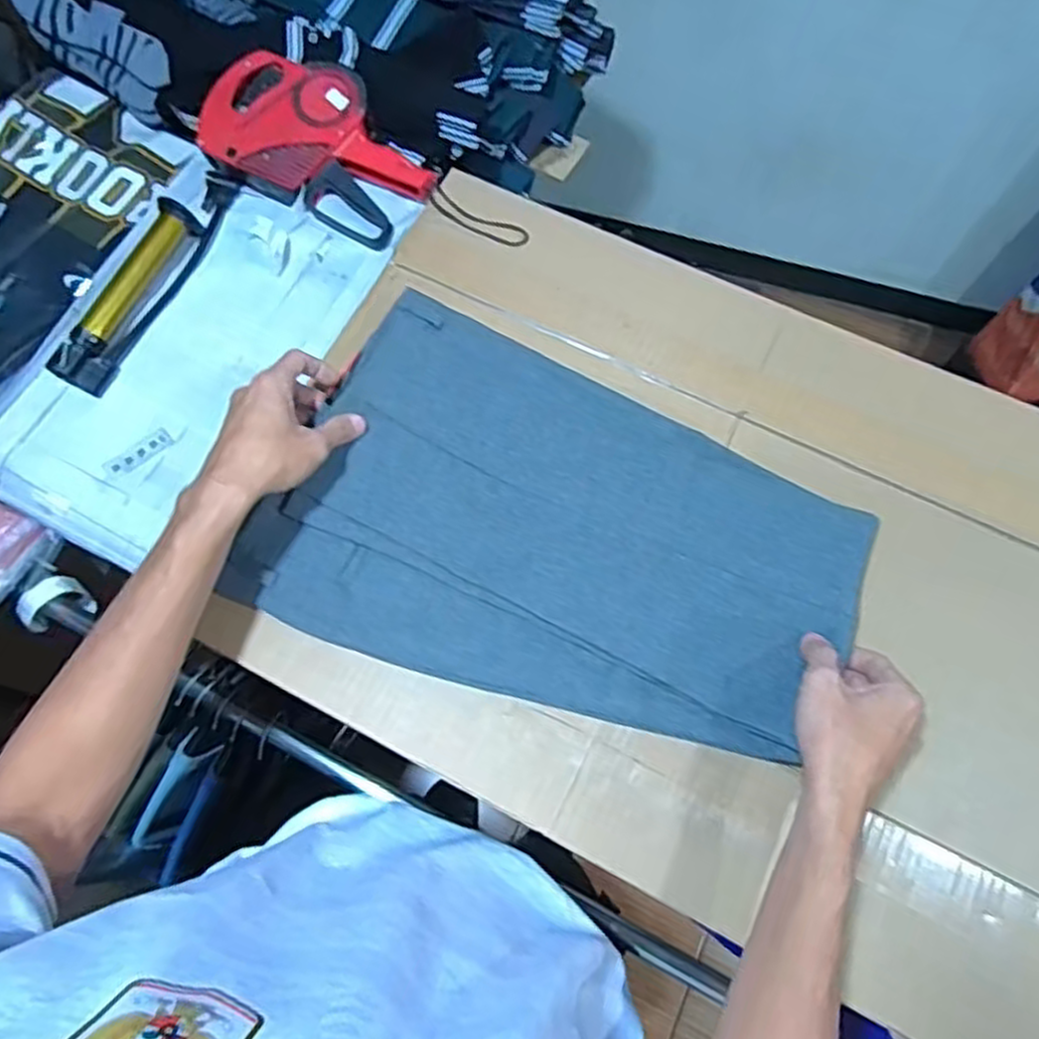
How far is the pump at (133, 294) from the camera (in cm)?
69.7
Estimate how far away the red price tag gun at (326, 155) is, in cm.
73.0
